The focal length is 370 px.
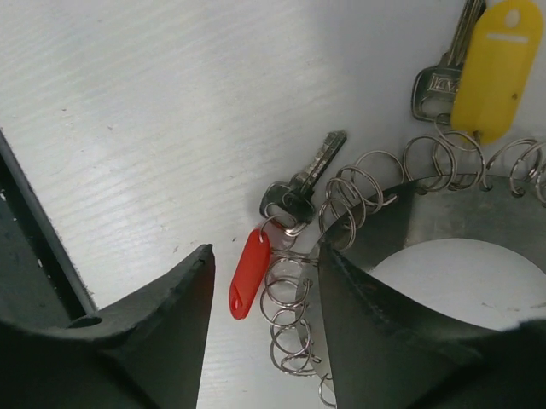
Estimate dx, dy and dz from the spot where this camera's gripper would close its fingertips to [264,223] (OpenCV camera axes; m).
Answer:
(-0.001, -0.010, 0.023)

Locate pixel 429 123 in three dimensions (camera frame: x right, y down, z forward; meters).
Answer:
(0.061, -0.032, 0.143)

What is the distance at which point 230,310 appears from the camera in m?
0.18

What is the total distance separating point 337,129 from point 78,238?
0.15m

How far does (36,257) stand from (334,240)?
18.2 cm

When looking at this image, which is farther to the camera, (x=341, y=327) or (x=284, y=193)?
(x=284, y=193)

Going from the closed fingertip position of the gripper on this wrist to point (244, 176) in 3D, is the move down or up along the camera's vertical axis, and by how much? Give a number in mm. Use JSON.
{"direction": "up", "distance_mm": 32}

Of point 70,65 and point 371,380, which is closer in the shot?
point 371,380

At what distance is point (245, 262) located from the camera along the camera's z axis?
177 mm

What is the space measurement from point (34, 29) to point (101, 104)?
0.04m

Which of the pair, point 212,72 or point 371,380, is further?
point 212,72

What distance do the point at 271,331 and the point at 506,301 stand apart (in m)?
0.11

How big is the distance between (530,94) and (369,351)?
11.6 centimetres

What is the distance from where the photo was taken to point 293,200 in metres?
0.17

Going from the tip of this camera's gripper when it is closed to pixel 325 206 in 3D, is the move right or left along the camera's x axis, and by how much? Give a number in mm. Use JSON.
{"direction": "right", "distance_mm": 26}

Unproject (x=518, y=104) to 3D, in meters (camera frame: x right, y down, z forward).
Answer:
(0.088, -0.036, 0.132)

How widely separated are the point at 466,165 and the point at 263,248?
0.09m

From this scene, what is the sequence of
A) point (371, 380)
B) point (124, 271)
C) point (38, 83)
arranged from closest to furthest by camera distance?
point (371, 380)
point (38, 83)
point (124, 271)

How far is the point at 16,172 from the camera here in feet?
0.67

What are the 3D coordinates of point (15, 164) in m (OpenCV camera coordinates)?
(-0.142, -0.022, 0.201)

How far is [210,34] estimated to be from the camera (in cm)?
15.1

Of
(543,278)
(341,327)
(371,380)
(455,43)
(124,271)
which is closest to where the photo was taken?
(371,380)

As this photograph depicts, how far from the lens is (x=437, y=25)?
0.13 m

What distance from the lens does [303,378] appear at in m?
0.20

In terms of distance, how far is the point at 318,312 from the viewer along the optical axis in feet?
0.60

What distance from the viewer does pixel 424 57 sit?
0.14 m

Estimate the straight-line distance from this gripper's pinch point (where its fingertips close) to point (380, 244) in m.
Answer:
0.05
